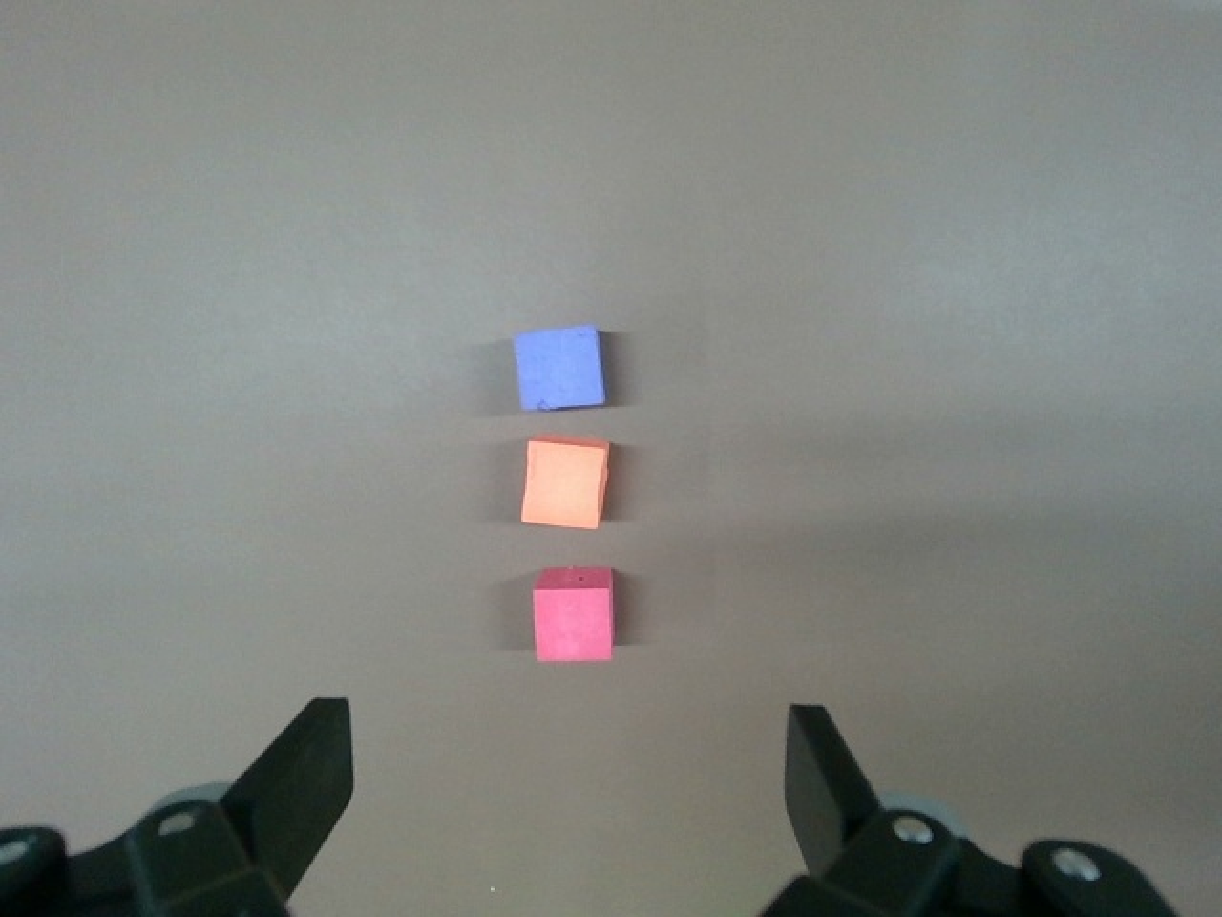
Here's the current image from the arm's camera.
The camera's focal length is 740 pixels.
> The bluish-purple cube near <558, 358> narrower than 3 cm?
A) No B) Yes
A) No
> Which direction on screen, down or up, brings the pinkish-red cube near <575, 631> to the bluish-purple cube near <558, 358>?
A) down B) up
B) up
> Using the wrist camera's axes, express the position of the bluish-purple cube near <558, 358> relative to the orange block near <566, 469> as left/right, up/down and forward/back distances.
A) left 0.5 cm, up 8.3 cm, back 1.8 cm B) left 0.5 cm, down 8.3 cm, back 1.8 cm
A) left 0.5 cm, up 8.3 cm, back 1.8 cm
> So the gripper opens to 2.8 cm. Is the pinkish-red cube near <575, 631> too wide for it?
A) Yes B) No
A) Yes
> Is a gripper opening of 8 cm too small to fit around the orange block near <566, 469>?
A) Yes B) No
B) No
